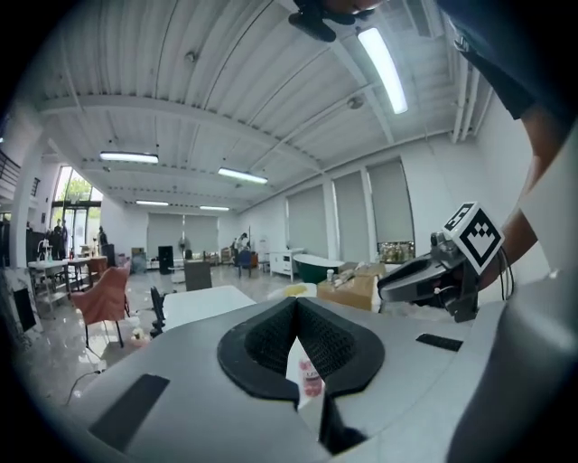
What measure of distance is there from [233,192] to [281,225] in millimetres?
2096

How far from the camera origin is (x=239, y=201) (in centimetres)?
528.5

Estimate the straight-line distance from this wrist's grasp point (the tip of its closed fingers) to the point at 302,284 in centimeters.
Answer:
259.0

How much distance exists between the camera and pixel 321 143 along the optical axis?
2496mm

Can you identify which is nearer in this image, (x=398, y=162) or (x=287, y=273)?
(x=398, y=162)

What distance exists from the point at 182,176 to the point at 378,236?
475.7cm

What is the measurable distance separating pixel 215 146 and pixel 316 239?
322.6 centimetres

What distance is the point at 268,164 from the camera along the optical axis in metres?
3.119

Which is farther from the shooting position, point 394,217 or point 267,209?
point 267,209

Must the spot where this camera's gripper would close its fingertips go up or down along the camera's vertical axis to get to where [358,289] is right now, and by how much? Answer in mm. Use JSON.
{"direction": "down", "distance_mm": 634}

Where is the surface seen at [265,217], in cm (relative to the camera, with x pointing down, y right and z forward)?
(-49.6, -102.7, 505.0)

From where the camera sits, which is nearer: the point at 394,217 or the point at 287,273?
the point at 394,217

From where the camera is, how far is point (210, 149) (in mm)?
2272

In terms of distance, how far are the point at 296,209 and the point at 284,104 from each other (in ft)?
9.442

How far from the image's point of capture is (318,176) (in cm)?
359.0

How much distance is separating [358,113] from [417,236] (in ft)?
7.840

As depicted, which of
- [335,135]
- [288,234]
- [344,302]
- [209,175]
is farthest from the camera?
[288,234]

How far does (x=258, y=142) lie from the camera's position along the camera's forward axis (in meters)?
2.080

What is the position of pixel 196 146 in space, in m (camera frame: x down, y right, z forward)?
(-1.633, -1.850, 2.067)

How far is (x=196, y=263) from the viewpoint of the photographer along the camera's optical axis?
2.142 meters

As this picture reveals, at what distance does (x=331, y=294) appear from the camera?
164.3 cm

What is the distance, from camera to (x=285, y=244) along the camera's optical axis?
14.327 feet

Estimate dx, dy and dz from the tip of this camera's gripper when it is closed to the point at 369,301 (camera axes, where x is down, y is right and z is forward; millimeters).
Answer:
(735, 851, 1192)

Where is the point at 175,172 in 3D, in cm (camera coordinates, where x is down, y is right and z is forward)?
(-141.5, -282.3, 256.4)

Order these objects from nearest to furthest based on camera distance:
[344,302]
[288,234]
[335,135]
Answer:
[344,302] < [335,135] < [288,234]

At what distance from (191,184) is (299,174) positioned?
327.8 centimetres

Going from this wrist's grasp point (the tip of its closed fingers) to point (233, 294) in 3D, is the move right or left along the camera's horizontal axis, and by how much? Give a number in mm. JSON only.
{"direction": "left", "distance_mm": 621}
